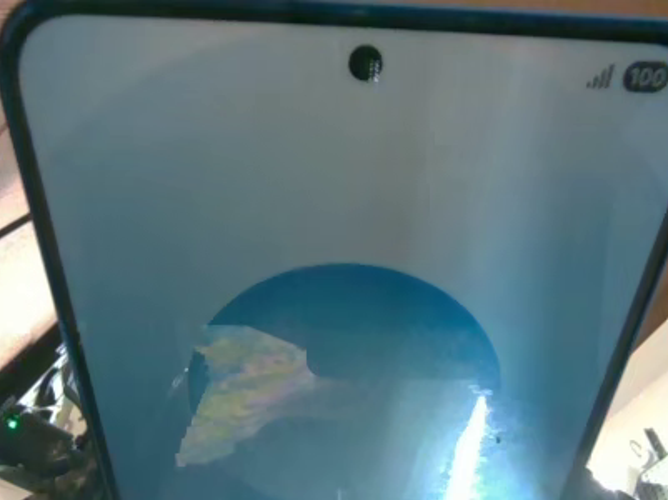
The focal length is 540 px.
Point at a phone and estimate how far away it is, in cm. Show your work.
Location: (358, 192)
Edge pixels: (55, 297), (645, 306)
Apparent size = sqrt((645 - 55)^2 + (306 - 297)^2) = 590 px
Actual size ≈ 8.1 cm
Depth = focal length * actual size / apparent size = 540 * 8.1 / 590 = 7.4 cm
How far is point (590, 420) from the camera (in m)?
0.08
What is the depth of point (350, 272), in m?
0.07
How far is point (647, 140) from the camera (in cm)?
6.4
